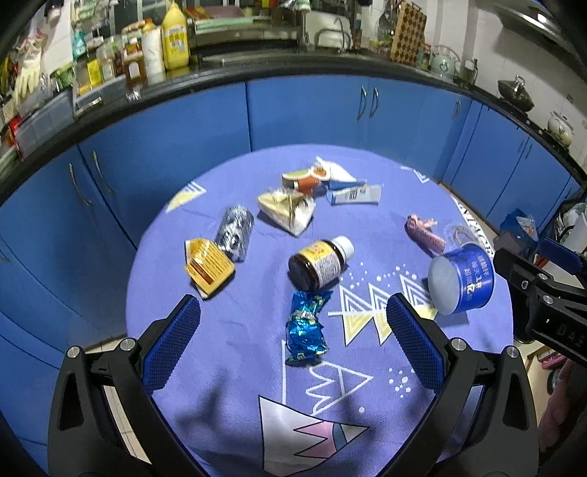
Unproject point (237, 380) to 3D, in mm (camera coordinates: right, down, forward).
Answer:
(-52, 134, 174)

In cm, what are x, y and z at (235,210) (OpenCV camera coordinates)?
(-7.5, -3.3, 28.9)

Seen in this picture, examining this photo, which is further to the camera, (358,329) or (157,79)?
(157,79)

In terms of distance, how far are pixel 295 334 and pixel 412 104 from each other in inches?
34.70

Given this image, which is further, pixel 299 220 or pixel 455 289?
pixel 299 220

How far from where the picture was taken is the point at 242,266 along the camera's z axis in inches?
10.21

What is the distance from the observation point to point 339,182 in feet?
1.122

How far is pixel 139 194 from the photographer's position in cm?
41.1

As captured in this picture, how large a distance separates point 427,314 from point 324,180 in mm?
233

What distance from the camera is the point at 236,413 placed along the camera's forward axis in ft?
0.496

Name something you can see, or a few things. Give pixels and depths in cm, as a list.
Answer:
- purple cloth (234,396): 16.3 cm
- yellow packet (208,266): 22.6 cm
- gold bag (287,211): 28.8 cm
- silver wrapper (234,232): 26.6 cm
- crumpled blue foil wrapper (305,332): 18.3 cm
- cup (462,280): 17.4 cm

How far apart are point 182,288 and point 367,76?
66.9cm

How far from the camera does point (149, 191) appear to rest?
42.2 centimetres

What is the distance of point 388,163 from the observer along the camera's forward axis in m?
0.436

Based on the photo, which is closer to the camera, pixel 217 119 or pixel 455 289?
pixel 455 289

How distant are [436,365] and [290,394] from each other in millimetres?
156

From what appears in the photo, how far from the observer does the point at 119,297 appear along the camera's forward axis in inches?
20.58

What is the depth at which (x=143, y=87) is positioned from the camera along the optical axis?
0.950 feet
